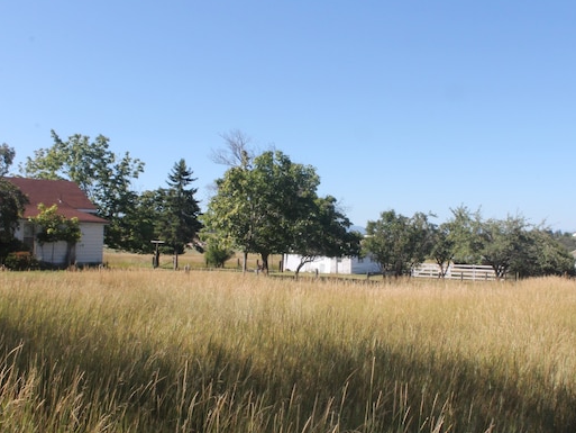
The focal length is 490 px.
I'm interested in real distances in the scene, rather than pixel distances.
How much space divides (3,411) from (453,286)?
453 inches

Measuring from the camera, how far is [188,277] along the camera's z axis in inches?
460

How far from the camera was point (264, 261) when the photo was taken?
25246mm

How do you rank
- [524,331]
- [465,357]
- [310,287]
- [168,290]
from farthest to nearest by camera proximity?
[310,287]
[168,290]
[524,331]
[465,357]

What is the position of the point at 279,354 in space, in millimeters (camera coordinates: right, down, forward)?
(-70, 1095, 3887)

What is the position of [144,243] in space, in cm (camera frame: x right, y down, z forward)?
(-1175, 222, 4064)

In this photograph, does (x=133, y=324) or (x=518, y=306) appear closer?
(x=133, y=324)

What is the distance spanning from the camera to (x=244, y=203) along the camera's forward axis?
23.2 meters

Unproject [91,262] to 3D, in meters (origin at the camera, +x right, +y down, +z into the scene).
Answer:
(-12.21, 2.87, 30.96)

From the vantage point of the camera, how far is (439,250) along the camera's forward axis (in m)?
32.5

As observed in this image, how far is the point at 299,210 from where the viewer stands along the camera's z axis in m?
24.8

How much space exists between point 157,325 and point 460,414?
279 centimetres

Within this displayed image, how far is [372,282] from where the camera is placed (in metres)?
13.5

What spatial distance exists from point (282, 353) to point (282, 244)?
2040 cm

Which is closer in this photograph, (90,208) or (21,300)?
(21,300)

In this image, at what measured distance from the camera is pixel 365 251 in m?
34.4

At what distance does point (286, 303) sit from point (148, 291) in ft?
8.51

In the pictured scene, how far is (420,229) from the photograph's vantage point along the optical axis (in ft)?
106

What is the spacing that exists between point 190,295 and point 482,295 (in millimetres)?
6448

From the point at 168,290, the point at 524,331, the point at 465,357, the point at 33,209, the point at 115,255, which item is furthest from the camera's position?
the point at 115,255

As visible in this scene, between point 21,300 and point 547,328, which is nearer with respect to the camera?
point 21,300

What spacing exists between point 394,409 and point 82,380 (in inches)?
76.3

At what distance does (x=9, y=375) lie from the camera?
2944mm
